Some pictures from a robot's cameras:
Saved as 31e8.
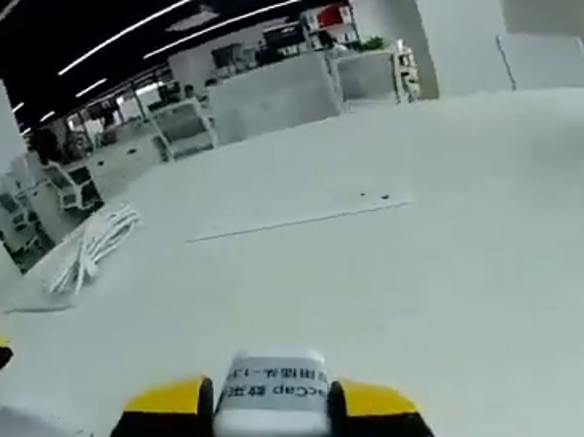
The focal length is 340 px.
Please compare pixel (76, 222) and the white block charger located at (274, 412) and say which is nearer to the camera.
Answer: white block charger located at (274, 412)
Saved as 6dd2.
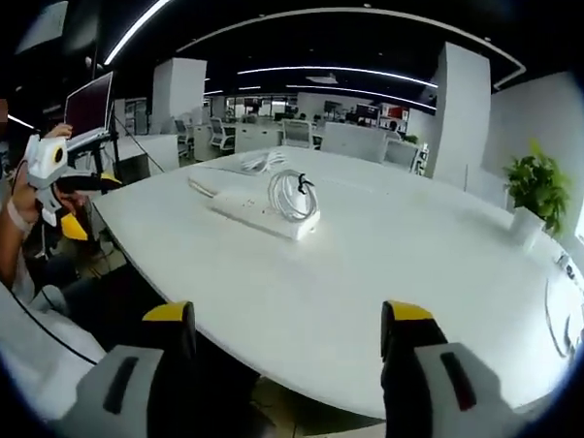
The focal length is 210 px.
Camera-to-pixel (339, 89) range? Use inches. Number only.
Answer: 174.0
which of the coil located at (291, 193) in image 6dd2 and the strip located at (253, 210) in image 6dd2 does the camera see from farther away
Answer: strip
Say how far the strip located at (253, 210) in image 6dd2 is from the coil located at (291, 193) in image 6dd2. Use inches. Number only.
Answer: 4.3
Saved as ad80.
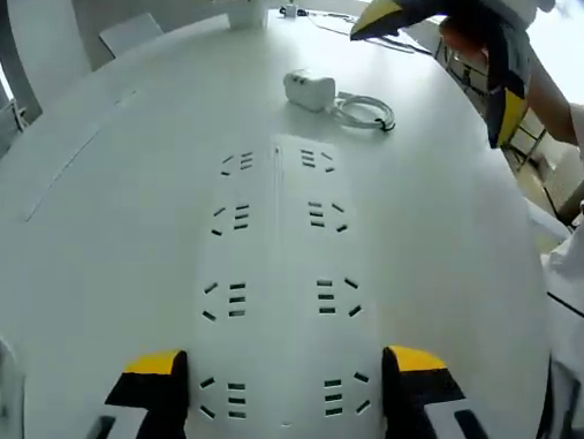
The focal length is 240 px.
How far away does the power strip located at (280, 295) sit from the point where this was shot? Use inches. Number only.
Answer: 4.0
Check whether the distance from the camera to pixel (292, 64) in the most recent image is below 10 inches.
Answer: no
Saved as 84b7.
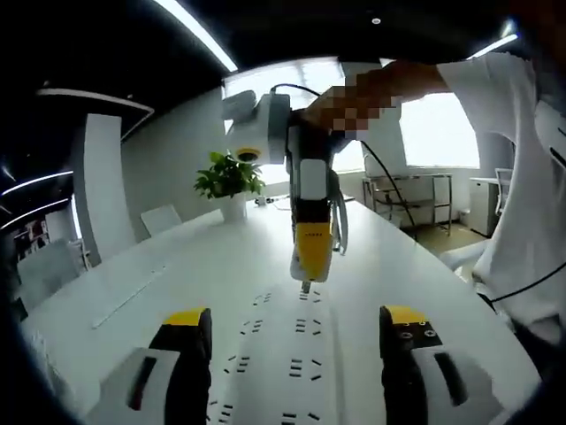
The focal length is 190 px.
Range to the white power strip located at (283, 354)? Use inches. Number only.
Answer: 4.7
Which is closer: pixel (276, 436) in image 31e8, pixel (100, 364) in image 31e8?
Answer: pixel (276, 436) in image 31e8
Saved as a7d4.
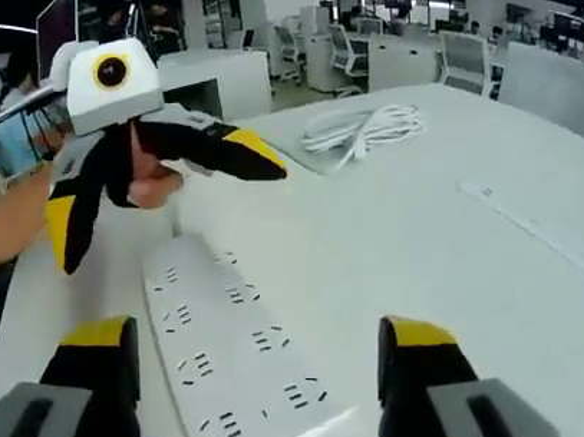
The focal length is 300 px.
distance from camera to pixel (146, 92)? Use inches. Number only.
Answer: 7.8
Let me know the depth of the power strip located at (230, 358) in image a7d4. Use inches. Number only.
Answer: 6.9
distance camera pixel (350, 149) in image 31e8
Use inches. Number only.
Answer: 23.5
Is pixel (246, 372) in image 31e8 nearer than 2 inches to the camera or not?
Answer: no
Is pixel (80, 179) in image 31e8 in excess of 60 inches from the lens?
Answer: yes
